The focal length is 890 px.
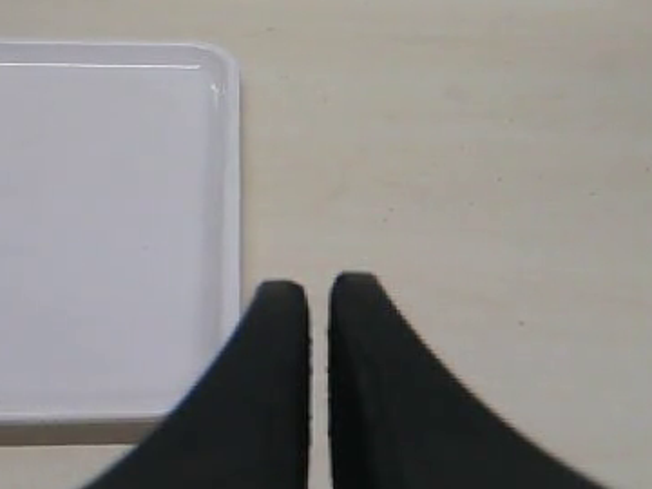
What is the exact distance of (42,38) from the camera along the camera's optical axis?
0.516m

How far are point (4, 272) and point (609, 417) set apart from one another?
242mm

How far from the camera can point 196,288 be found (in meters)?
0.371

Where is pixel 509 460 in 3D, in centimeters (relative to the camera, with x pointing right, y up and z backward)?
(1.4, -1.7, -7.5)

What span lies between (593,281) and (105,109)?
255mm

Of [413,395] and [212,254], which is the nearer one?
[413,395]

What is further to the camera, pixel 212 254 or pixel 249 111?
pixel 249 111

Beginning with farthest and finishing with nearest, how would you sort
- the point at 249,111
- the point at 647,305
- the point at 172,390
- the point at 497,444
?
1. the point at 249,111
2. the point at 647,305
3. the point at 172,390
4. the point at 497,444

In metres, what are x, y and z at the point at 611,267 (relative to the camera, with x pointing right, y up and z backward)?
(0.124, -0.009, -0.402)

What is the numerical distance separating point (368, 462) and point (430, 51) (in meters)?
0.478

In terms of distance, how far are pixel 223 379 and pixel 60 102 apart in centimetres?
40.6

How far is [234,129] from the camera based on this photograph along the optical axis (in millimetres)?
443

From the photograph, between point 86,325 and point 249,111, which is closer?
point 86,325

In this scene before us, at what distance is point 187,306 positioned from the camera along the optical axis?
0.363 meters

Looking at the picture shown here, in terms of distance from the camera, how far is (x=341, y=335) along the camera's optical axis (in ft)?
0.329

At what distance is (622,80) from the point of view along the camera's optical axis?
52.4 centimetres

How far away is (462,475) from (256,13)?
51.4cm

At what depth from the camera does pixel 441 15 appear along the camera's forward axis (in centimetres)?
57.0

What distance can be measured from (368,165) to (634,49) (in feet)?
0.711

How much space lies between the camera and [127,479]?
0.233ft

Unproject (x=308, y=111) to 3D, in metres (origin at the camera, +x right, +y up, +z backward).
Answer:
(-0.009, 0.071, -0.476)

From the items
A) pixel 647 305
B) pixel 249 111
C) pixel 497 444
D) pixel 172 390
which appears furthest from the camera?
pixel 249 111

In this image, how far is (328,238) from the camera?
40.1 centimetres
